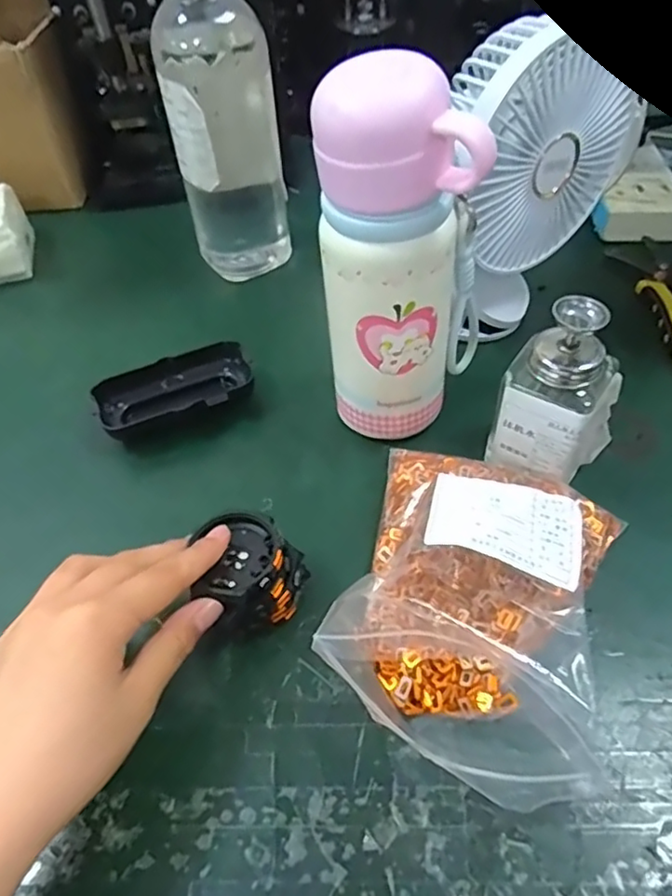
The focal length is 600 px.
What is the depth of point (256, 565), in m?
0.302
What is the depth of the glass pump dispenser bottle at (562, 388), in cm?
35.0
